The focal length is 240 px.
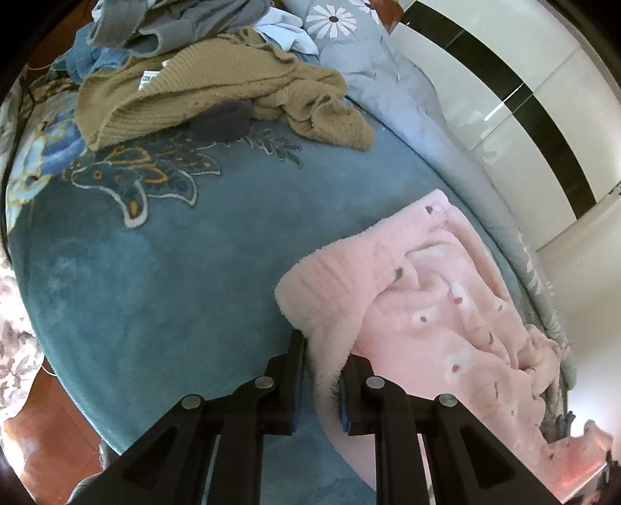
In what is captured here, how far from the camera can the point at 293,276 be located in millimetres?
126

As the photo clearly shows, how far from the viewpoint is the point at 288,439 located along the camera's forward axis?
0.337ft

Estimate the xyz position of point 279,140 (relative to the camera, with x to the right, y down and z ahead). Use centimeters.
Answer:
(-3.7, -14.6, 23.6)

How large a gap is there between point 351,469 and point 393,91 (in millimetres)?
794

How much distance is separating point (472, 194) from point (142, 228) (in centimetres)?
65.8

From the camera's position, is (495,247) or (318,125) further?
(495,247)

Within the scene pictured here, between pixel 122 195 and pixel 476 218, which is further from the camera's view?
pixel 476 218

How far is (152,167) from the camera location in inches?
5.41

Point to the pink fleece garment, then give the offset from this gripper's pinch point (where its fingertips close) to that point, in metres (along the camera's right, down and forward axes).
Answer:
[446, 310], offset (0.136, 0.006, 0.081)

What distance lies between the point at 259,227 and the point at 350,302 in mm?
83

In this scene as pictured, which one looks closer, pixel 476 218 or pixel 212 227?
pixel 212 227

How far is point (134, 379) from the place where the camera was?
0.081m

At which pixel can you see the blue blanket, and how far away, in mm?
[155,272], 111 mm

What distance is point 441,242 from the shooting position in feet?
0.862

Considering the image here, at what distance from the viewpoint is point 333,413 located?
8.6 centimetres

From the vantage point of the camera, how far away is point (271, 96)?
207mm

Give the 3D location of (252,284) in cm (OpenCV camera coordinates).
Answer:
(-3.6, 0.8, 13.8)

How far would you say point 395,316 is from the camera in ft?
0.572

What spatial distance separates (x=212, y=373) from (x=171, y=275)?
0.058m
